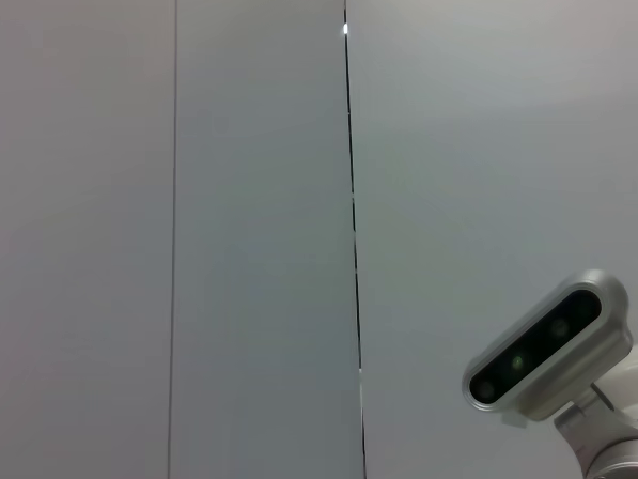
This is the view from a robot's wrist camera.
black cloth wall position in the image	Black cloth wall not visible
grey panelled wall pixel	(243, 237)
